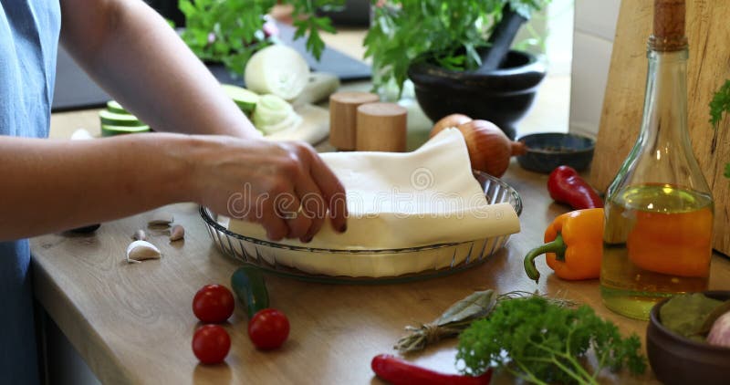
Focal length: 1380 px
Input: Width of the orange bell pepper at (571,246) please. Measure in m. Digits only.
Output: 0.08
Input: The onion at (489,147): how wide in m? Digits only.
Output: 0.06
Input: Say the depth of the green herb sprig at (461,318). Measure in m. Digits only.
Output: 1.07
